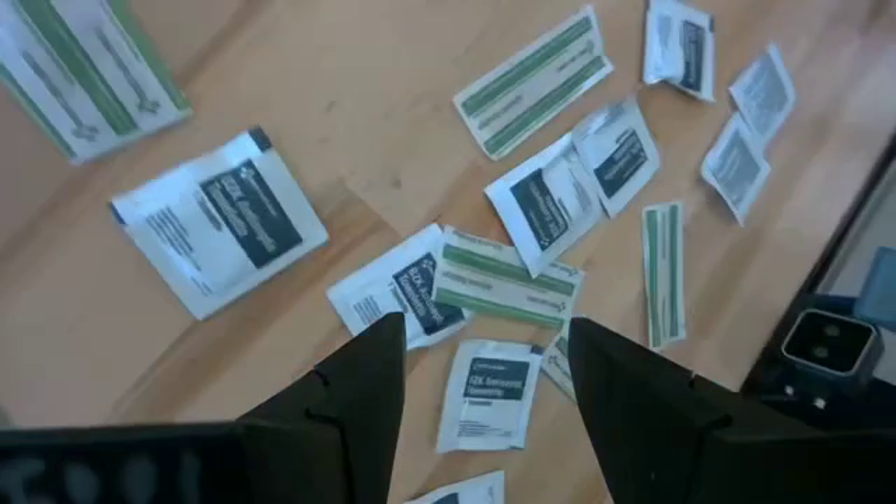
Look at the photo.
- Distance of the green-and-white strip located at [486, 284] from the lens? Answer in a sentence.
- Seen from the camera, the green-and-white strip located at [486, 284] lies at a depth of 8.5 inches.
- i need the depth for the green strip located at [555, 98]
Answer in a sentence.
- The distance from the camera to the green strip located at [555, 98] is 8.6 inches.
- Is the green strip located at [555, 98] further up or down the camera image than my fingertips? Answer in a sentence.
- The green strip located at [555, 98] is further up in the camera image.
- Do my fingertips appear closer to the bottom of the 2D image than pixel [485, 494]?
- No.
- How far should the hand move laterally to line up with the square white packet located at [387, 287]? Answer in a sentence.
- The lateral move that lines the hand up with the square white packet located at [387, 287] is 1.5 inches left.
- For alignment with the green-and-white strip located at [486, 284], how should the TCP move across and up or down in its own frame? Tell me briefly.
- It's 0.2 inches right and 1.2 inches down.
